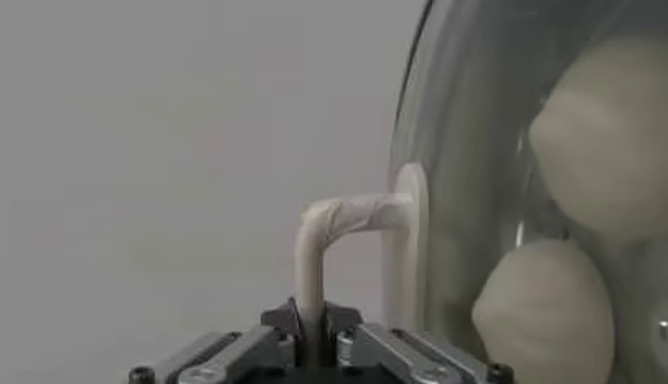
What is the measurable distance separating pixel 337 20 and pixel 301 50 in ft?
0.152

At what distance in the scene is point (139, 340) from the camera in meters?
0.494

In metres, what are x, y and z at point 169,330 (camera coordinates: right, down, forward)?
(-0.156, 0.130, 0.498)

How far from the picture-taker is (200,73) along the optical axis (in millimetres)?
512

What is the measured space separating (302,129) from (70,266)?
0.255 meters

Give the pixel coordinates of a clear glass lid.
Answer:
(522, 81)

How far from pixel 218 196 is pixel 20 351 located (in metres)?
0.235

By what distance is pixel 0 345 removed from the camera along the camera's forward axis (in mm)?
474

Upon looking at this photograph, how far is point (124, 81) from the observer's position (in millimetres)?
502

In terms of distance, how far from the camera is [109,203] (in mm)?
494

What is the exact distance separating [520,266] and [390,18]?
1.134 feet

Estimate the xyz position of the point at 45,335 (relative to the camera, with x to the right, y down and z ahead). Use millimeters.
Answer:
(-270, 134, 481)

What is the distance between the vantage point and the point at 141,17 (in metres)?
0.507

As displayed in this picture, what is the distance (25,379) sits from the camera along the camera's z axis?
47.7cm

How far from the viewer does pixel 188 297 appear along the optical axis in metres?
0.502
